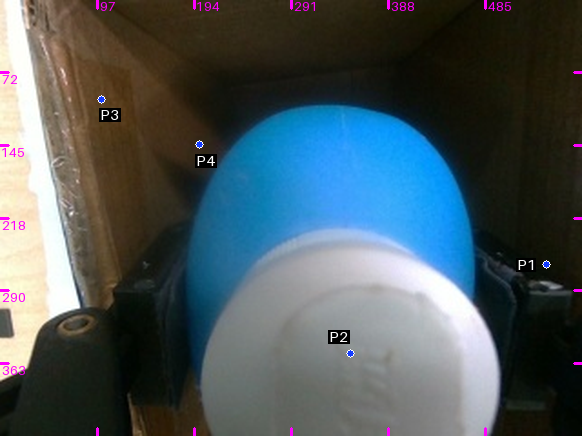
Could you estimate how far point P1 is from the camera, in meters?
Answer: 0.074
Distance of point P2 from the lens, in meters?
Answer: 0.052
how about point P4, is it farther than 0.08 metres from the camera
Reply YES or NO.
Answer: YES
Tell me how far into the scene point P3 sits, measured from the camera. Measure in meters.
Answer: 0.077
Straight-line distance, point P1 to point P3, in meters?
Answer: 0.091
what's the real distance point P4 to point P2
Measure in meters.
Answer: 0.107
